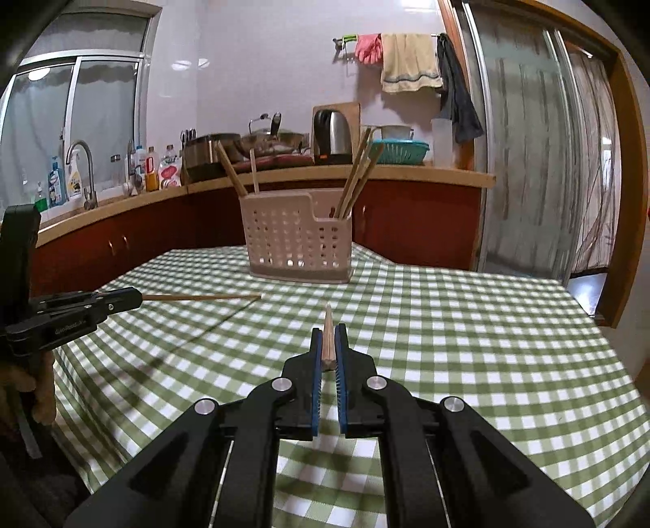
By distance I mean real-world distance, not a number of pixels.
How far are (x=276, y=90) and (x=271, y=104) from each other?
3.79 inches

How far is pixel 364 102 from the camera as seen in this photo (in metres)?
1.026

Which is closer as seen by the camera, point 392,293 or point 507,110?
point 392,293

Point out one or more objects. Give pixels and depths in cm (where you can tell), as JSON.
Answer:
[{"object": "holder", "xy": [299, 240], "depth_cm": 38.2}, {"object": "sink tap", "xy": [91, 177]}]

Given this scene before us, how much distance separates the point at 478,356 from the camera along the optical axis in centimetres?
21.9

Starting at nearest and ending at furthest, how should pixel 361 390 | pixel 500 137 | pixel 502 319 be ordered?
pixel 361 390 → pixel 502 319 → pixel 500 137

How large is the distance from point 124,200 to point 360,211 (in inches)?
31.91

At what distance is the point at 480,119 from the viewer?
36.11 inches

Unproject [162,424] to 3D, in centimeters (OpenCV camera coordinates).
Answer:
(-14.4, 13.3, 15.3)

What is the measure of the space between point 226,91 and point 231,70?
171mm

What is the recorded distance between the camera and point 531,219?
112.1cm

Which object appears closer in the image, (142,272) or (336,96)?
(142,272)

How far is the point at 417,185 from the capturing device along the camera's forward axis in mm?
619

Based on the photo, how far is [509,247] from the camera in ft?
4.069

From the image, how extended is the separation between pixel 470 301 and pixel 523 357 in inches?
5.25

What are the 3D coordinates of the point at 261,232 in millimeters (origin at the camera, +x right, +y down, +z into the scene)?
(-107, -68, 397)

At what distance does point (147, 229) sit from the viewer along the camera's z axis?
75.8cm

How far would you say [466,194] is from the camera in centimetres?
57.9
